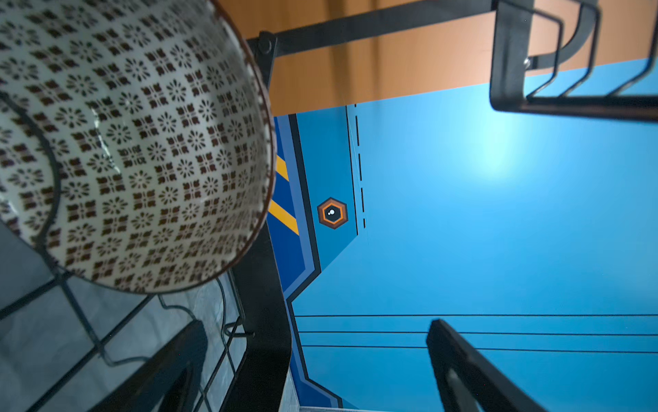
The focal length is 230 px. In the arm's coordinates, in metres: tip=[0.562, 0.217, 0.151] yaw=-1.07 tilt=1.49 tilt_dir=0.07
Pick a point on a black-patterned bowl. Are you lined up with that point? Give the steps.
Black-patterned bowl: at (142, 142)
Where the gripper would land if lowered straight down: (78, 340)
Offset right in the image ~ -0.044 m, after correcting for the viewing angle (in raw pixels, the point is right of the landing spot)
Offset up in the image ~ 0.082 m
Image right, in the arm's axes = (cos(yaw), sin(yaw)) = (cos(-1.07), sin(-1.07)) = (0.480, -0.877)
Image up, in the arm's axes = (-sin(yaw), cos(yaw)) = (0.877, 0.480)
Move = offset right * image right + offset up * image up = -0.044 * (0.480, -0.877) + 0.082 * (0.877, 0.480) = (0.051, 0.078) m
Goal = tip + move = (0.562, 0.217) + (0.051, 0.078) = (0.613, 0.295) m
Length of the move = sqrt(0.051**2 + 0.078**2) = 0.093 m
Lined up (within 0.02 m)? 0.093 >= 0.02, so no
